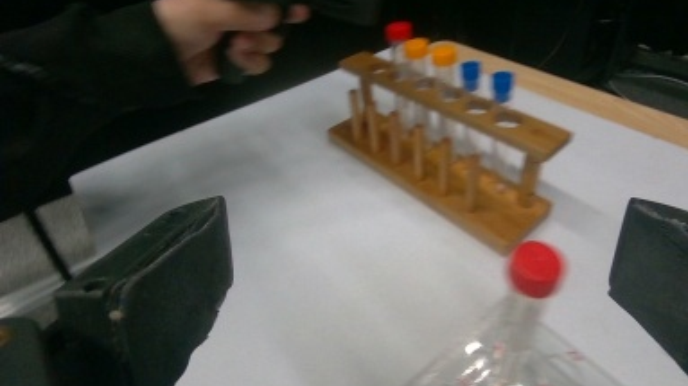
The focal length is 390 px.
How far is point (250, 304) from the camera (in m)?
0.294
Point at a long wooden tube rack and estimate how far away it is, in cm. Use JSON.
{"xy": [493, 205], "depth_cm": 33.4}
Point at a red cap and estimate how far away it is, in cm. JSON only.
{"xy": [536, 263], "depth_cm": 15.1}
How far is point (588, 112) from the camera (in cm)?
49.5
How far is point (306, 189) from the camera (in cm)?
39.2
